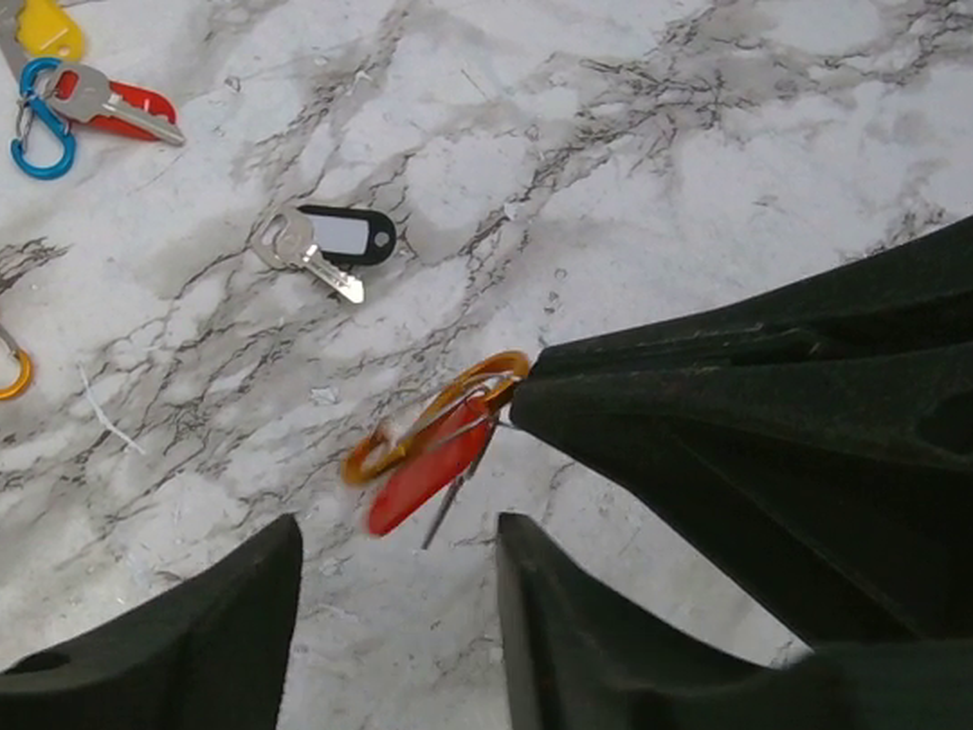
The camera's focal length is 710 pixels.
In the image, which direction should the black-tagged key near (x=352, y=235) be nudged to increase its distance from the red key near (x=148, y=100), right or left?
right
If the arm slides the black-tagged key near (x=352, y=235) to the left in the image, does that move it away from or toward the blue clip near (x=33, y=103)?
toward
